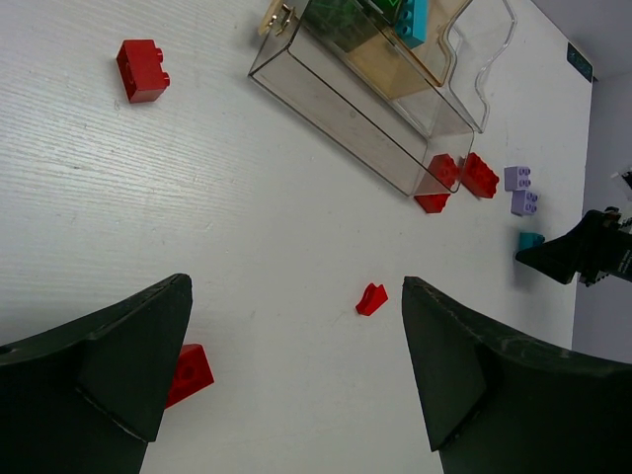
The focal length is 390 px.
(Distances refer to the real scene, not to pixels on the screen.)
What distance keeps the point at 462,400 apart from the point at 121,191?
0.853ft

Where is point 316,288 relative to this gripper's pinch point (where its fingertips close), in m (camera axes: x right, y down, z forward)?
(0.013, 0.029, 0.221)

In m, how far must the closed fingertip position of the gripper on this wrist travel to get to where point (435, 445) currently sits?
0.071

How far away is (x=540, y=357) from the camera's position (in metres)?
0.071

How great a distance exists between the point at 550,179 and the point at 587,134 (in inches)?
6.72

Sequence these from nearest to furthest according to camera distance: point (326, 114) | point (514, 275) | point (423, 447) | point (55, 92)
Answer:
point (55, 92)
point (326, 114)
point (423, 447)
point (514, 275)

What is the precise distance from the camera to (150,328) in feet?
0.368

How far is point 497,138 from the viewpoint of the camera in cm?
54.1

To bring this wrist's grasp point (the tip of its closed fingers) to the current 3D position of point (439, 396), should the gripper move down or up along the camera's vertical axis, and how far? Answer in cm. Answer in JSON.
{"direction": "down", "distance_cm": 2.6}

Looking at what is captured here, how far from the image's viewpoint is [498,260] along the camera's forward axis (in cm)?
54.8

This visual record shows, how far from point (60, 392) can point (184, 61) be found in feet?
0.927

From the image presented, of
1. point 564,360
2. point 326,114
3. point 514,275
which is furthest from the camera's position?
point 514,275

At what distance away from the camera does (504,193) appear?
0.554 meters

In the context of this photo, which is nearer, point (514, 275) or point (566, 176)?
point (514, 275)

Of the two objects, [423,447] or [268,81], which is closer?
[268,81]

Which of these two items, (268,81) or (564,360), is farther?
(268,81)

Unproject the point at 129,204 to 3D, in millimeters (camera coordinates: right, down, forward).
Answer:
(-128, -26, 277)

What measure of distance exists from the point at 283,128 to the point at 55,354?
0.987 feet

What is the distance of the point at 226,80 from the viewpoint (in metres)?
0.316

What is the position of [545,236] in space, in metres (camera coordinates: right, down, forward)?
(0.386, -0.007, 0.626)

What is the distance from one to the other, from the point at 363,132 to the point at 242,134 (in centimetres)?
13.8

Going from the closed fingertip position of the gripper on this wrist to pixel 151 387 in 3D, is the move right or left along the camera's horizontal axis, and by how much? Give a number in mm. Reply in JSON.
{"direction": "left", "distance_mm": 41}

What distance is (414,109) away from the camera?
1.353 ft

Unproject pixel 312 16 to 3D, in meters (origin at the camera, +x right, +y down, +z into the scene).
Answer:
(0.003, -0.200, 0.342)

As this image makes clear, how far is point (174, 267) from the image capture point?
0.295 metres

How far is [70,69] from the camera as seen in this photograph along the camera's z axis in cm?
25.4

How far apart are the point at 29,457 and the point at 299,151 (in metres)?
0.315
